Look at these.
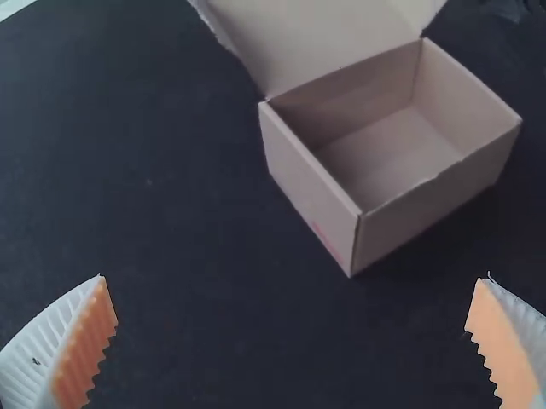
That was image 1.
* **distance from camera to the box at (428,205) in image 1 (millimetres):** 339
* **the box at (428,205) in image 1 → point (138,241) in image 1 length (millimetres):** 242
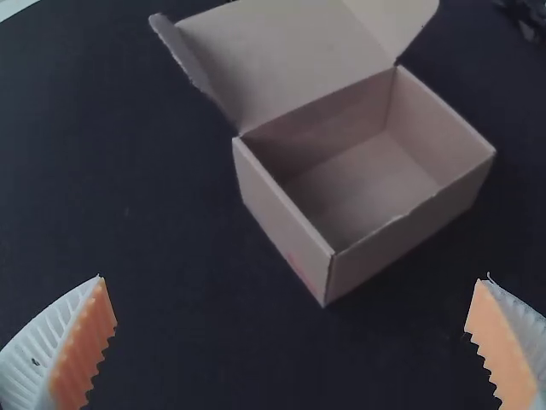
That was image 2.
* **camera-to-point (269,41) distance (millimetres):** 385
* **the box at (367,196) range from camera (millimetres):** 432
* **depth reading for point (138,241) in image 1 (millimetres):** 390
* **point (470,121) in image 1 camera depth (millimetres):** 391
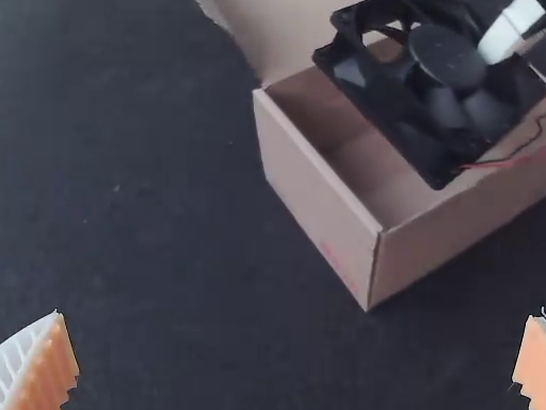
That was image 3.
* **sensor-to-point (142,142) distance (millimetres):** 455
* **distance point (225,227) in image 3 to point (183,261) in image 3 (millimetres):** 38
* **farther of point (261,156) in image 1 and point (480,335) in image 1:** point (261,156) in image 1
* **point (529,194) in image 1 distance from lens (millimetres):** 402
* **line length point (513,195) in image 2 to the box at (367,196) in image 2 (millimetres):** 157
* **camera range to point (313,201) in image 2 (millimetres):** 429
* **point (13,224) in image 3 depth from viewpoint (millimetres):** 418
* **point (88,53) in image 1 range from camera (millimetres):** 551
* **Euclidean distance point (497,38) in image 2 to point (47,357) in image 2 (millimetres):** 686
